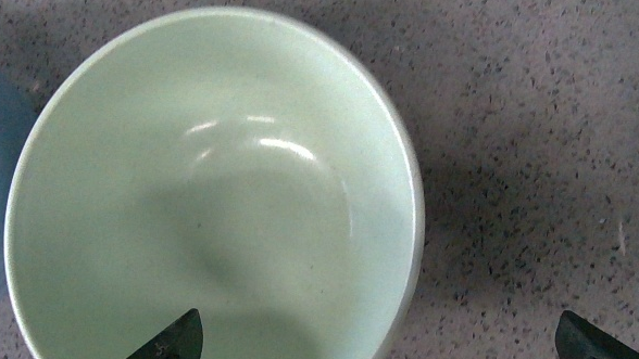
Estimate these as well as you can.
**Question:** How far do I shift left or right to line up with the blue bowl at (x=11, y=116)?
**Answer:** 12.5 cm to the left

**Question:** For pointing straight at the blue bowl at (x=11, y=116), is the needed shift up or down in the camera frame?
**Answer:** up

**Question:** Range to the blue bowl at (x=11, y=116)?
**Answer:** ~15.6 cm

**Question:** Robot, is the green bowl at (x=221, y=167) under 6 cm from your finger tips? (yes/no)
**Answer:** no

